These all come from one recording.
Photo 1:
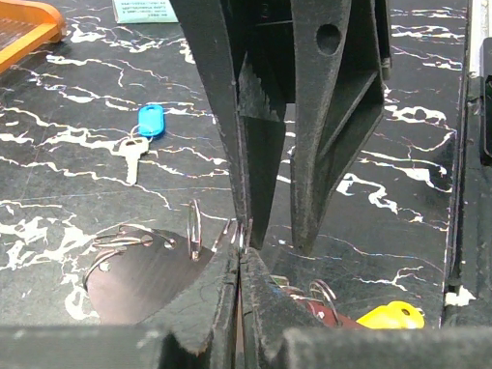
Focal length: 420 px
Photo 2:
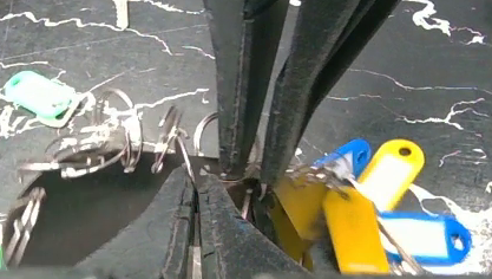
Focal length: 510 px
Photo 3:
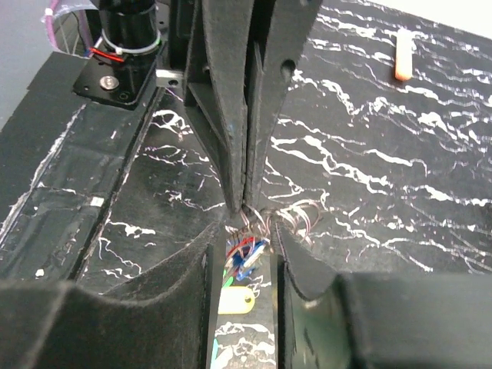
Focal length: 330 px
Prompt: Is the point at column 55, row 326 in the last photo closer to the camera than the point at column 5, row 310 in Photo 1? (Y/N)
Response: Y

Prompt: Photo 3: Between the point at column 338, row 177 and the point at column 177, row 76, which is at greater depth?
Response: the point at column 338, row 177

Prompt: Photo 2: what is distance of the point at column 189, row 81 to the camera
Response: 0.297 metres

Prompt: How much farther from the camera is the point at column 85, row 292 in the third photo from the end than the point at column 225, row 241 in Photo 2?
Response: 0.166 metres

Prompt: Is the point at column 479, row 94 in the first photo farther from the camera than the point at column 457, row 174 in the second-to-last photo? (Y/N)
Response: Y

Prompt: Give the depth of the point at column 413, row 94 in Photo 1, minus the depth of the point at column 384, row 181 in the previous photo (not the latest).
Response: 0.148 metres

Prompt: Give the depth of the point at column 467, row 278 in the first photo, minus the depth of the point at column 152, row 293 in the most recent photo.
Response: 0.188 metres

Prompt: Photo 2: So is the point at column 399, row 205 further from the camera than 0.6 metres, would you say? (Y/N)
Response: N

